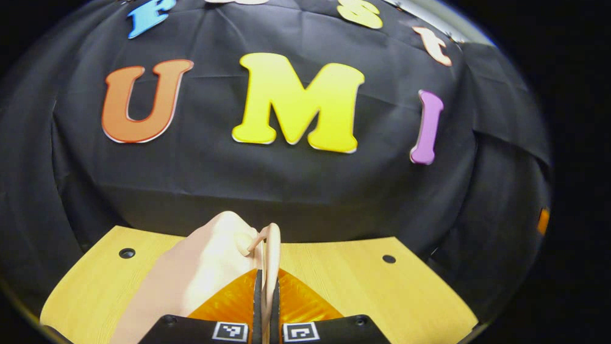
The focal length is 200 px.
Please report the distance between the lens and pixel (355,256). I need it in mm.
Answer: About 544 millimetres.
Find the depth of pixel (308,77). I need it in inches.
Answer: The camera is 17.3 inches from pixel (308,77).
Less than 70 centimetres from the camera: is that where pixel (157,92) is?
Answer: Yes.
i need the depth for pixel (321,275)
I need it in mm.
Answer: It's about 443 millimetres away.
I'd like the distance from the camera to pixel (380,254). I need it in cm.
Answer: Roughly 56.4 centimetres.
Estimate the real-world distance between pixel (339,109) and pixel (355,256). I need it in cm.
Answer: The distance is about 48.9 centimetres.
